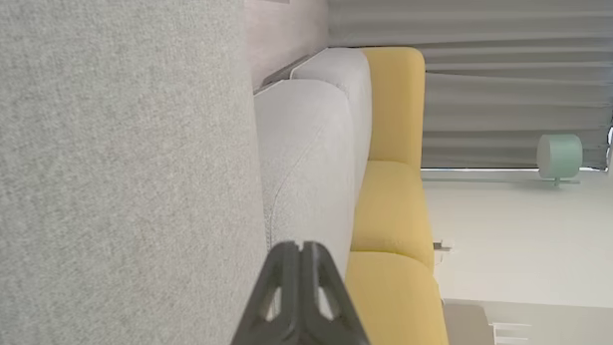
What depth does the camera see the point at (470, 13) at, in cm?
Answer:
351.6 cm
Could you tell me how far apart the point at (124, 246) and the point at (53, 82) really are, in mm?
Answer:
68 mm
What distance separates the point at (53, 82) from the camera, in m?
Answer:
0.154 m
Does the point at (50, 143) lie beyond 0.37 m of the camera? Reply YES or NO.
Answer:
NO
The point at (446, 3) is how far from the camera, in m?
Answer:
3.525 m
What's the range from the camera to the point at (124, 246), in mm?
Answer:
188 mm
